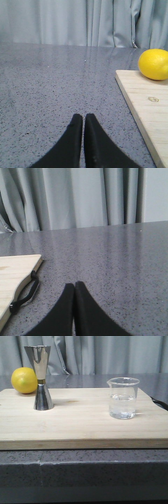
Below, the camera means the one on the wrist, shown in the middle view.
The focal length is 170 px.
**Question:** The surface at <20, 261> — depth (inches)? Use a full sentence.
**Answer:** The distance from the camera to the surface at <20, 261> is 15.4 in.

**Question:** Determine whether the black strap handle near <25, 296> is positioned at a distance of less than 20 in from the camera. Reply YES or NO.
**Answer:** YES

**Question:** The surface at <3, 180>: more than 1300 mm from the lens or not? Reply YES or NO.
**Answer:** NO

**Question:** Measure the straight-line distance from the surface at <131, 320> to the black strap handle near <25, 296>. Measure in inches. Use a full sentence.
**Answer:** In the real scene, the surface at <131, 320> and the black strap handle near <25, 296> are separated by 6.9 in, point to point.

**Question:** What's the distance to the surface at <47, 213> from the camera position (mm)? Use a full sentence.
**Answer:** The surface at <47, 213> has a depth from the camera of 719 mm.

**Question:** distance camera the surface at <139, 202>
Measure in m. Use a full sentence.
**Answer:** The surface at <139, 202> lies at roughly 0.711 m from the camera.

